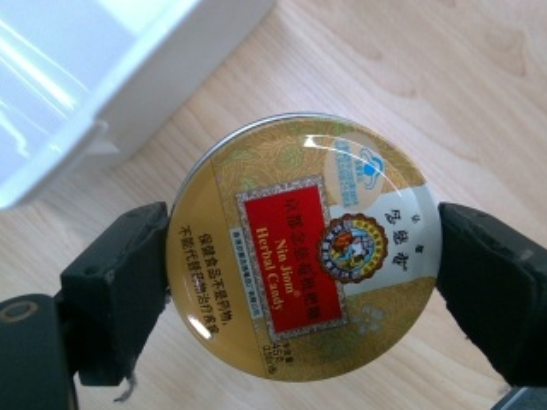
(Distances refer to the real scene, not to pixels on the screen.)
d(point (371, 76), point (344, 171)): 19 centimeters
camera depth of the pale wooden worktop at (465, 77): 24 centimeters
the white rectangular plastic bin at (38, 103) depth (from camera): 23 centimeters
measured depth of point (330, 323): 8 centimeters
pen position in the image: no pen in view
